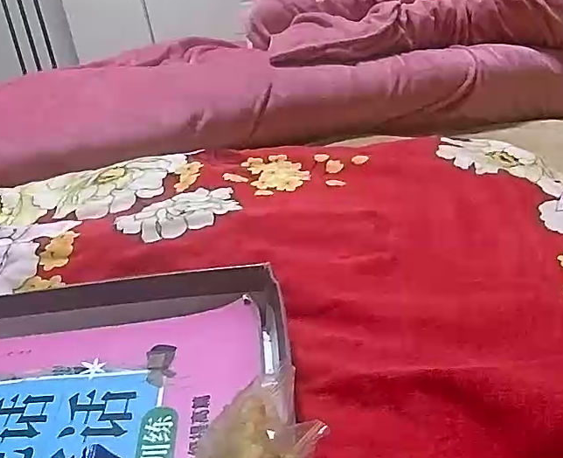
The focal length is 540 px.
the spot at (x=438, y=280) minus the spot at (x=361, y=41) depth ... -387 millimeters
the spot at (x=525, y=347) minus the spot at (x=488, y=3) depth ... -530 millimeters
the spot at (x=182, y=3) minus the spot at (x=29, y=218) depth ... 1962 millimeters
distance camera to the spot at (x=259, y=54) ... 766 millimeters
